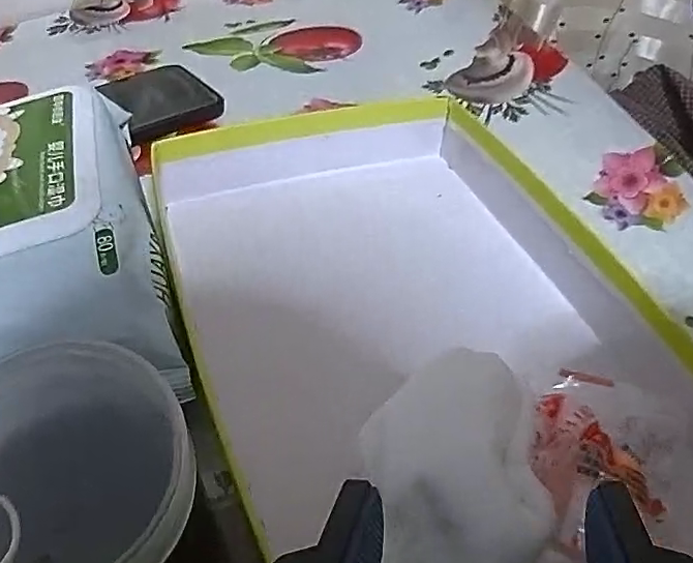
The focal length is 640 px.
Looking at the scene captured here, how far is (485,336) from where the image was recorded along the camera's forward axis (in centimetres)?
23.8

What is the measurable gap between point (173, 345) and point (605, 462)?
132mm

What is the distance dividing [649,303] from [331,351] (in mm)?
117

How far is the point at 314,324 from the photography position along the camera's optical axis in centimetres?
24.0

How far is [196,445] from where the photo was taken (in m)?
0.197

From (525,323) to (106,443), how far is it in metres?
0.167

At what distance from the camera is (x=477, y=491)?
0.127 m

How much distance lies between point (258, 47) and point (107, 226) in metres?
0.298

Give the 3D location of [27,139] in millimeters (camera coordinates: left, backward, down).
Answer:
(120, -212, -54)

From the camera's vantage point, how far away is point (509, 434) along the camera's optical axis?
5.43 inches

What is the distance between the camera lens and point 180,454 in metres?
0.134

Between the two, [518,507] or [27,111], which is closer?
[518,507]

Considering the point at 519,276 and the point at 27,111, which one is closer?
the point at 27,111

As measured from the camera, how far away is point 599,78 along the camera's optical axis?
726mm

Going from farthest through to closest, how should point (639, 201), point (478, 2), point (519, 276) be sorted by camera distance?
1. point (478, 2)
2. point (639, 201)
3. point (519, 276)

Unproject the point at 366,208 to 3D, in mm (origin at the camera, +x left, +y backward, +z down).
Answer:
(-9, -294, -34)

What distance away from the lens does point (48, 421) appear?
141mm

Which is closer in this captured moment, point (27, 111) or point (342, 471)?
point (342, 471)

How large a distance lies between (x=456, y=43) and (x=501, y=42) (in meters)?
0.037

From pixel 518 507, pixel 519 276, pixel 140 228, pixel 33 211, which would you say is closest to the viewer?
pixel 518 507

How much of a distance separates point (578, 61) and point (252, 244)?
0.589 metres

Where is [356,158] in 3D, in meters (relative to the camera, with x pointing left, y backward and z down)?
(-0.004, -0.316, -0.061)

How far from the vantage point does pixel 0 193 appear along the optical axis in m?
0.192
